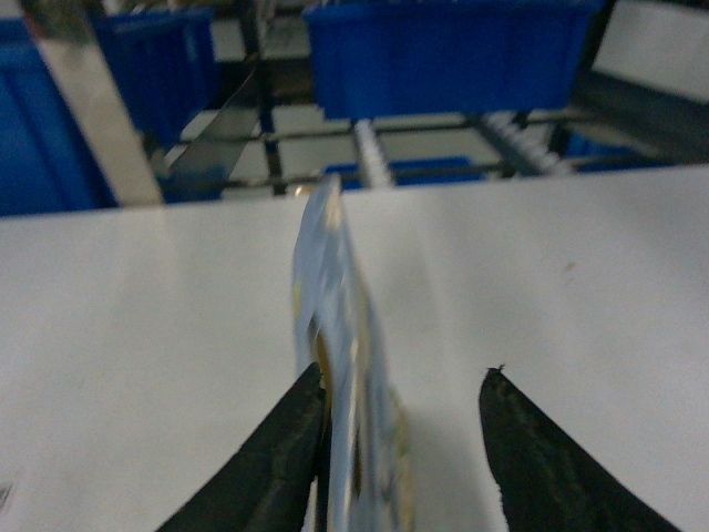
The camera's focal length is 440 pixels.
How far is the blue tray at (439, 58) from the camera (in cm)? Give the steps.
True size ≈ 45.8 cm
Edges: (313, 62), (578, 54)
Size in pixels = √((578 - 313)² + (62 - 54)²) = 265 px
Distance from the camera = focal length × true size / size in pixels = 440 × 45.8 / 265 = 76.0 cm
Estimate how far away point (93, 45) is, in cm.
30.0
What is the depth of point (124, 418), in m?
0.252
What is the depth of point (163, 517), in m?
0.215
